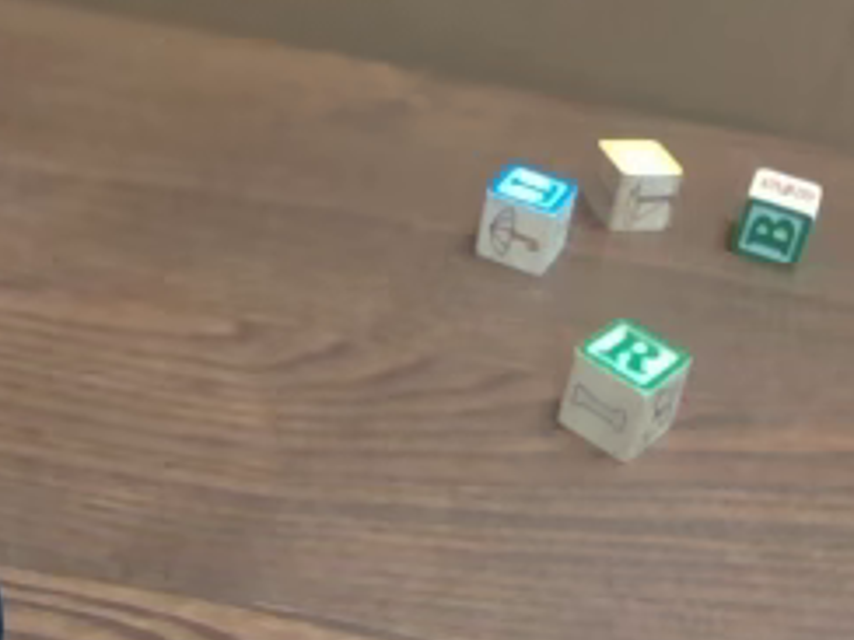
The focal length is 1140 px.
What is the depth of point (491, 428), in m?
0.377
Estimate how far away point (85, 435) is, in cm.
34.1
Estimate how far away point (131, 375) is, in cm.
36.6
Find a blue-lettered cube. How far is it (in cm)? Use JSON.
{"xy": [526, 197], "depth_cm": 45.0}
